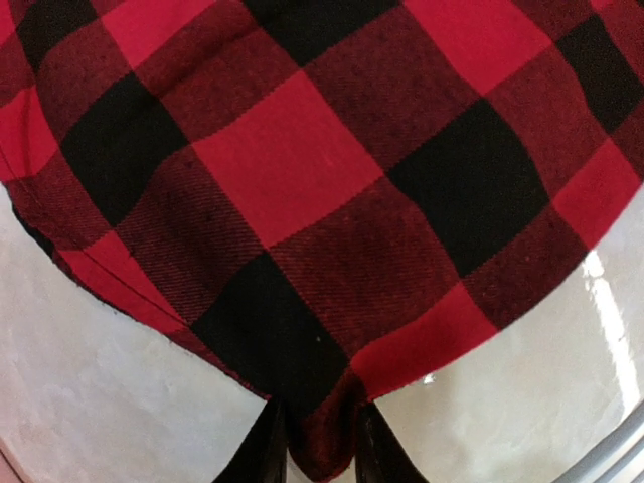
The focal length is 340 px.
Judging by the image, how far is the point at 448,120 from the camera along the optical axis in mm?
89

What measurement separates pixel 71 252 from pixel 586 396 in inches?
7.49

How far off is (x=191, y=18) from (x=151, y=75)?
23mm

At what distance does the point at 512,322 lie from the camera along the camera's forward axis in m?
0.091

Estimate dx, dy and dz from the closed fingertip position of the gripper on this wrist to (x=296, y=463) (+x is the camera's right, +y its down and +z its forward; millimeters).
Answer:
(-8, 20, 1)

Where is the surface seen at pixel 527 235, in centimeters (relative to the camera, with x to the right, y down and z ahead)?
(6.1, 0.0, 8.9)

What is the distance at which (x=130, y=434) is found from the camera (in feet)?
0.321

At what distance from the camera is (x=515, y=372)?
0.093m

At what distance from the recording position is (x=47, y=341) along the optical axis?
3.90 inches

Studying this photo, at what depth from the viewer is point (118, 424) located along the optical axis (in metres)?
0.098

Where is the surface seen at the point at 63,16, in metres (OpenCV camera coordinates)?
(-0.104, -0.089, 0.091)

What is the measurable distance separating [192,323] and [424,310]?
66 millimetres

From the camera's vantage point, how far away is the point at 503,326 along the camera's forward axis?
91 millimetres

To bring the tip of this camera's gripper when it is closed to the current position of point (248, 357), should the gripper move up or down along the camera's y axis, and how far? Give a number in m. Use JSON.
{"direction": "up", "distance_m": 0.018}

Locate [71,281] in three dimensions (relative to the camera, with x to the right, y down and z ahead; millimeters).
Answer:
(-87, 16, 98)

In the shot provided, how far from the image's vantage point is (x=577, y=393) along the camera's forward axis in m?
0.092

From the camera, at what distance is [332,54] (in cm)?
9.1

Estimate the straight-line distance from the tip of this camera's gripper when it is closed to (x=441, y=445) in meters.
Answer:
0.043

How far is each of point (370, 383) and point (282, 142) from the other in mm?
73

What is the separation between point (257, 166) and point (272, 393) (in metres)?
0.064

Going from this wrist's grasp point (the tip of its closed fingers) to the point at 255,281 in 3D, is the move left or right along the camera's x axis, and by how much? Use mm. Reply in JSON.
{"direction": "left", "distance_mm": 18}

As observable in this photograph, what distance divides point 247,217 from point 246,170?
0.043 feet
